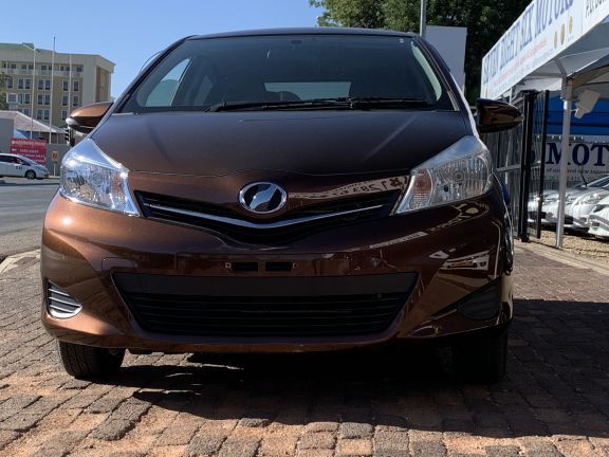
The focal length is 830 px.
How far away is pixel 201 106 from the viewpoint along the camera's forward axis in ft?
13.0

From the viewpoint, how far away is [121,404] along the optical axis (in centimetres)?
331

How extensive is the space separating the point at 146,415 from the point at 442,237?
131 cm

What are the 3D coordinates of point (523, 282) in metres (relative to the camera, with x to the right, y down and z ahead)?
(1.93, 0.48, 7.35)

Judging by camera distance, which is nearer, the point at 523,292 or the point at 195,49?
the point at 195,49

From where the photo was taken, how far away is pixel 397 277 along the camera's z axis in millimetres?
3031

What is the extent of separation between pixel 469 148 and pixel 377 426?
45.9 inches

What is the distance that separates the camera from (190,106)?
3.98 meters

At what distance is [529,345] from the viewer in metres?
4.50

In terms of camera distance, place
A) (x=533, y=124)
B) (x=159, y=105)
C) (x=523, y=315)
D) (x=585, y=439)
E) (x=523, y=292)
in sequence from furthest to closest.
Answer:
(x=533, y=124), (x=523, y=292), (x=523, y=315), (x=159, y=105), (x=585, y=439)

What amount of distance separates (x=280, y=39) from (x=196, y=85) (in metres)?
0.67

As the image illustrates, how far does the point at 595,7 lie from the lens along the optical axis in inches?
361

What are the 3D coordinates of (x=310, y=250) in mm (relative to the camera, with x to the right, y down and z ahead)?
(21, 78, 2990)

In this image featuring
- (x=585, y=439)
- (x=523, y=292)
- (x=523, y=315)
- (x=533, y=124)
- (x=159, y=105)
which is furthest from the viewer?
(x=533, y=124)

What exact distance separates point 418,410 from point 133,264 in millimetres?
1222

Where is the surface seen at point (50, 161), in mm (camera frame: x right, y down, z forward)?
(-21250, -5615, 69388)

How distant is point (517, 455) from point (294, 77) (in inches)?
90.8

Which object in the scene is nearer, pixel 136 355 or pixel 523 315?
pixel 136 355

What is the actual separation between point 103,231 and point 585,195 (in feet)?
38.7

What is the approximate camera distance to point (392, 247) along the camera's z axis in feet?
9.90

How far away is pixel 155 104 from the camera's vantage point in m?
4.07

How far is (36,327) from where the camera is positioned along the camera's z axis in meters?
4.97

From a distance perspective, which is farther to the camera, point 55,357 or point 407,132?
point 55,357
